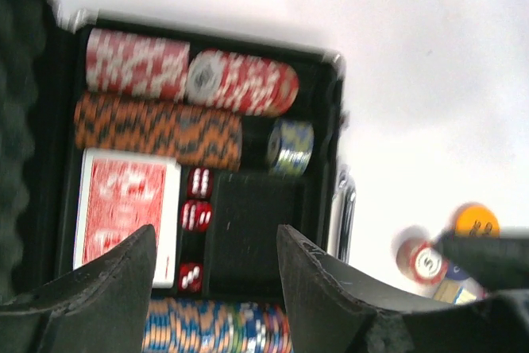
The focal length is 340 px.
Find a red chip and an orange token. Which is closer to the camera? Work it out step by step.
Red chip: at (135, 64), depth ≈ 23.1 cm
Orange token: at (476, 223), depth ≈ 31.8 cm
Depths: 23.1 < 31.8
Answer: red chip
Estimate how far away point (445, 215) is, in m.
0.319
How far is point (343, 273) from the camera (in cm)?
9.1
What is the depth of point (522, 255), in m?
0.161
